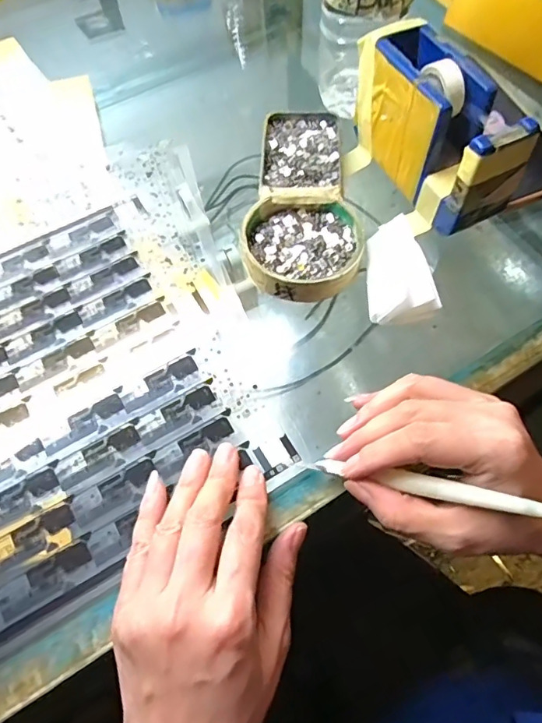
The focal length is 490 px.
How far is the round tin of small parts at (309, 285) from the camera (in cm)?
33.7
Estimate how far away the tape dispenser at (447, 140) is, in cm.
34.5
